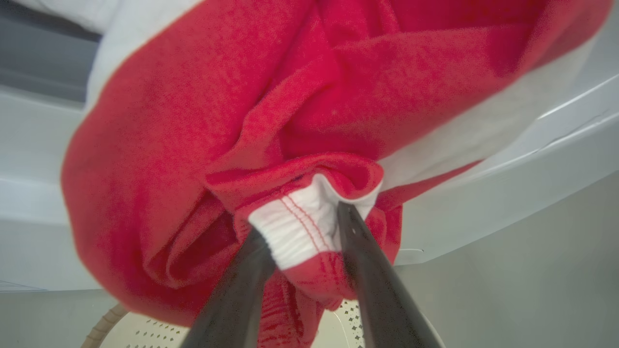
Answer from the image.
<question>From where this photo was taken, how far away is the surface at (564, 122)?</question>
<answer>That's 4.7in.</answer>
